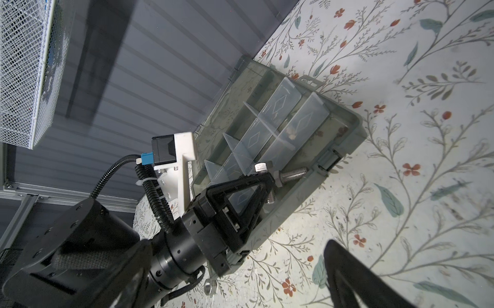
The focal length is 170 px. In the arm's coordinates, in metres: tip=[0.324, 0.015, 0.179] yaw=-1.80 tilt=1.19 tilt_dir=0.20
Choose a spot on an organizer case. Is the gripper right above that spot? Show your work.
Organizer case: pixel (357, 125)
Spot straight below the gripper: (345, 253)
Error right in the image ≈ 0.061 m
Error up in the image ≈ 0.109 m
Image right, in the arm's axes = (cos(yaw), sin(yaw)) = (cos(-1.80), sin(-1.80)) = (-0.227, -0.974)
Image up, in the arm's axes = (-sin(yaw), cos(yaw)) = (0.974, -0.227)
Move = error right × image right + error up × image up = 0.061 × (-0.227, -0.974) + 0.109 × (0.974, -0.227) = (0.092, -0.084) m
Goal = tip + move = (0.324, 0.015) + (0.092, -0.084) = (0.416, -0.069) m
Distance to move = √(0.092² + (-0.084)²) = 0.125 m
Lined up (within 0.02 m)? 0.125 ≥ 0.02, so no
